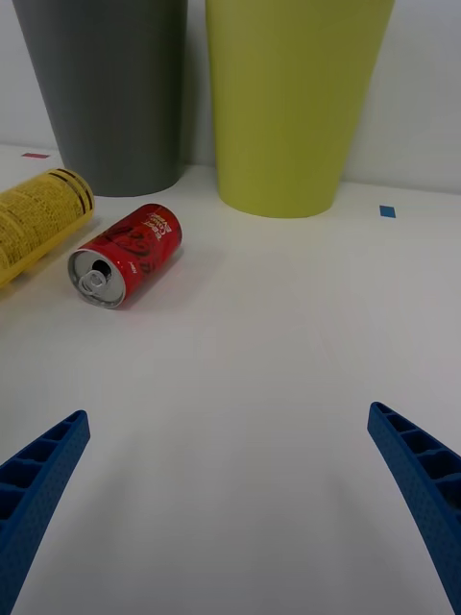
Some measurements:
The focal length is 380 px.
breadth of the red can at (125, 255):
52 mm.
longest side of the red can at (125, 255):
108 mm.
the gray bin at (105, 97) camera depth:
413 mm.
